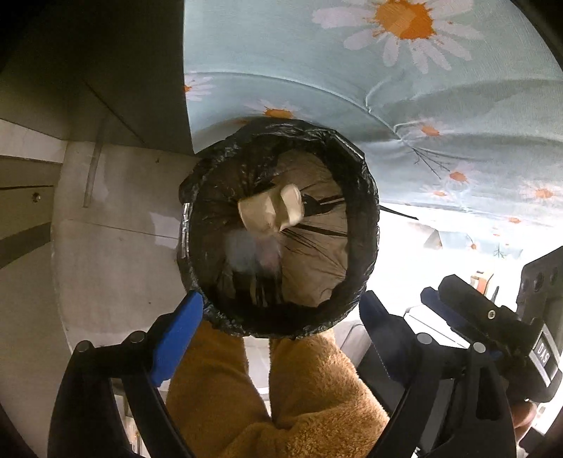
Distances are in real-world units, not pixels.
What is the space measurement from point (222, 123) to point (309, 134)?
87 millimetres

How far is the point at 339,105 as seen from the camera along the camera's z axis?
0.448ft

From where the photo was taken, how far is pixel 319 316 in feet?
0.917

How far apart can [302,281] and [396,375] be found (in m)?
0.264

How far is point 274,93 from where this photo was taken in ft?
0.431

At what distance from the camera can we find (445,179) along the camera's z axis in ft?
0.585

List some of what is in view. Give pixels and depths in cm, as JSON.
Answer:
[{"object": "bin", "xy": [366, 225], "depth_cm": 28.5}]

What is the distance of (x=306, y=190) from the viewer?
0.319m

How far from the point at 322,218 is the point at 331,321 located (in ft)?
0.516

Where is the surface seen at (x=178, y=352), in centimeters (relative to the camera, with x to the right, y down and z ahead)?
(-4.6, 5.2, 7.8)

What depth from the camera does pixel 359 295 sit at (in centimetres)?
27.5

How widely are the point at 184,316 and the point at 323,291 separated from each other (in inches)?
9.63

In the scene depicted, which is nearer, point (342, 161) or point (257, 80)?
point (257, 80)

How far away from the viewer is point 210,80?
4.11 inches

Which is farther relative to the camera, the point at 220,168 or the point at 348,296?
the point at 348,296

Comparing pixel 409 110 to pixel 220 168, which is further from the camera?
pixel 220 168

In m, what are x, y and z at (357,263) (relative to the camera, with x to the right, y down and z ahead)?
(0.106, 0.040, 0.294)

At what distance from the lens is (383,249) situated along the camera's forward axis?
100.4 cm
